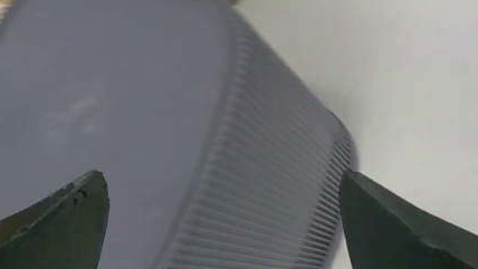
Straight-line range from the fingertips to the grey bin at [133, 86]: 5.6 inches.
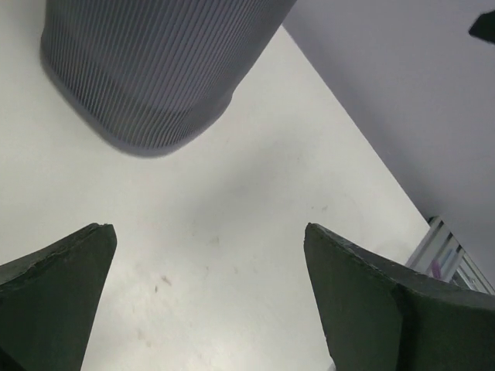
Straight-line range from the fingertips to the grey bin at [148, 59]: 9.0 inches.
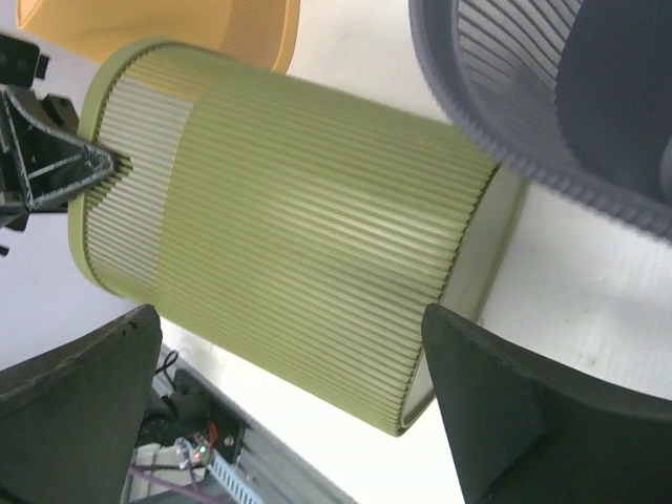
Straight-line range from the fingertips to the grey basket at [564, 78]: 6.5 inches.
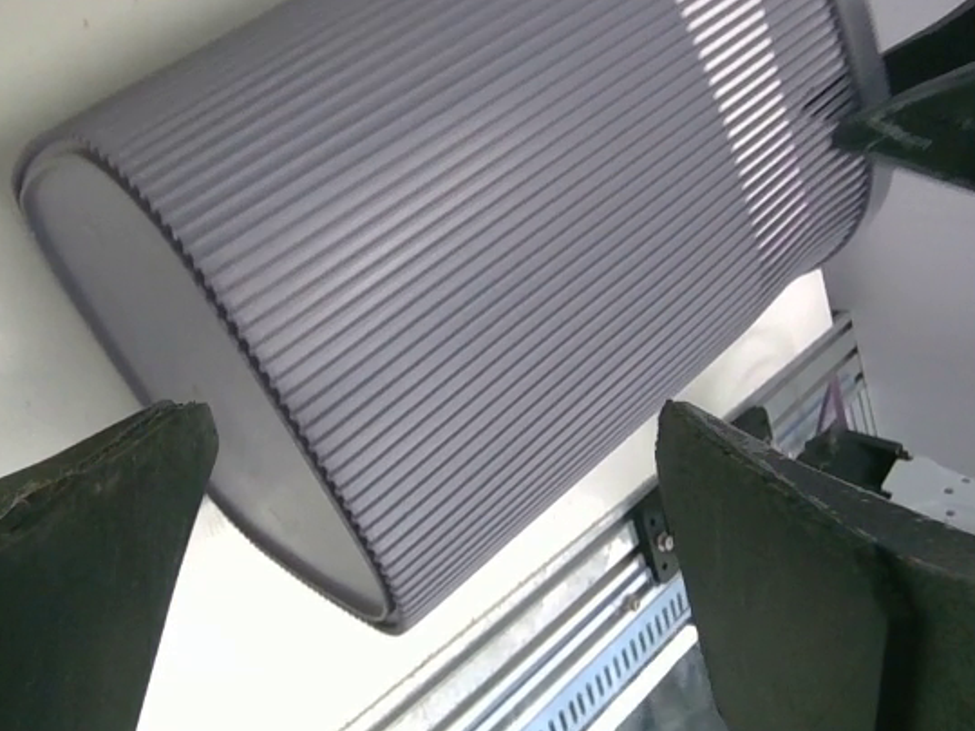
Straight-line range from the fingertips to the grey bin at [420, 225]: 3.6 inches.
